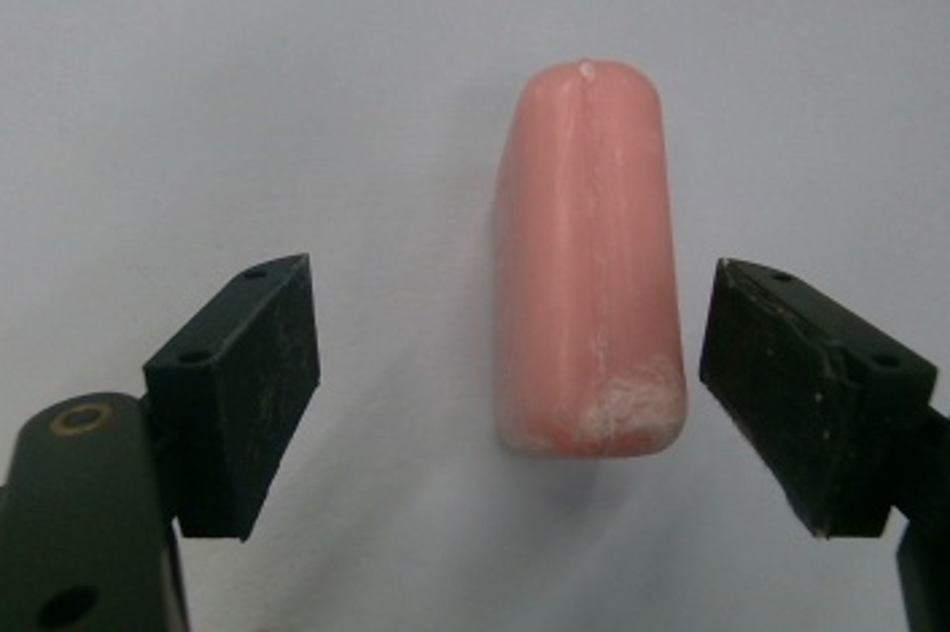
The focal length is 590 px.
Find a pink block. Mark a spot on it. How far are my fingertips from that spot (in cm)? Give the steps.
Where the fingertips would meet: at (499, 284), depth ≈ 10.8 cm
Pink block: at (590, 359), depth ≈ 10.0 cm
Forward = object depth - fingertip depth = 10.0 - 10.8 = -0.8 cm
Right of the fingertips ≈ 1.5 cm
Down from the fingertips ≈ 1.3 cm
Straight-line distance = √(forward² + right² + down²) = √((-0.8)² + 1.5² + 1.3²) = 2.1 cm
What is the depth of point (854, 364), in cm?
7.2
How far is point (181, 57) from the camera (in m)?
0.171
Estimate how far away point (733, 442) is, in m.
0.152
